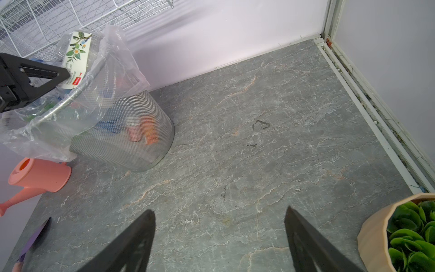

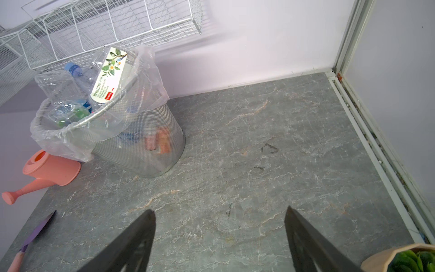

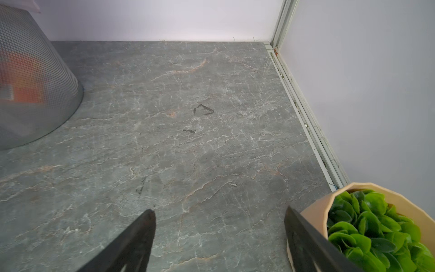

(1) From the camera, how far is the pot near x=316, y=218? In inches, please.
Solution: The pot near x=316, y=218 appears at a camera distance of 6.5 in.
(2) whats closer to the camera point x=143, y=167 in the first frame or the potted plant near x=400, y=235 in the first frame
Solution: Of the potted plant near x=400, y=235 in the first frame and point x=143, y=167 in the first frame, the one nearer the lens is the potted plant near x=400, y=235 in the first frame.
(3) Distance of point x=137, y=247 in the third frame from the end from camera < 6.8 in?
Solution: Yep.
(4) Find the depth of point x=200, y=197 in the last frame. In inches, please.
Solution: Point x=200, y=197 in the last frame appears at a camera distance of 10.6 in.
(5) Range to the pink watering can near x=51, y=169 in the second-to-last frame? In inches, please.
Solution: The z-distance from the camera to the pink watering can near x=51, y=169 in the second-to-last frame is 21.5 in.
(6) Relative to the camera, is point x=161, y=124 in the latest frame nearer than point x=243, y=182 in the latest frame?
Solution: Nope.
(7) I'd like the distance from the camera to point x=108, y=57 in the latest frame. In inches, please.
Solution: The depth of point x=108, y=57 in the latest frame is 17.9 in.
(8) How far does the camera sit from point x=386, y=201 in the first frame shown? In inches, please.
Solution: Measured from the camera, point x=386, y=201 in the first frame shown is 10.9 in away.
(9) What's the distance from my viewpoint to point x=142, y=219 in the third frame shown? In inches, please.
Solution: Measured from the camera, point x=142, y=219 in the third frame shown is 3.3 in away.
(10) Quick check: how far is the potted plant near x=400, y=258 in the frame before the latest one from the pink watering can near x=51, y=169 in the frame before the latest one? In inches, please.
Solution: As the crow flies, the potted plant near x=400, y=258 in the frame before the latest one to the pink watering can near x=51, y=169 in the frame before the latest one is 35.8 in.
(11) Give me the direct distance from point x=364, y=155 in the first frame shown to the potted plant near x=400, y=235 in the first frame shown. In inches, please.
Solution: A straight line from point x=364, y=155 in the first frame shown to the potted plant near x=400, y=235 in the first frame shown would be 7.4 in long.
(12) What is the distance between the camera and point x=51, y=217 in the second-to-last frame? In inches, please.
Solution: Point x=51, y=217 in the second-to-last frame is at a depth of 20.9 in.
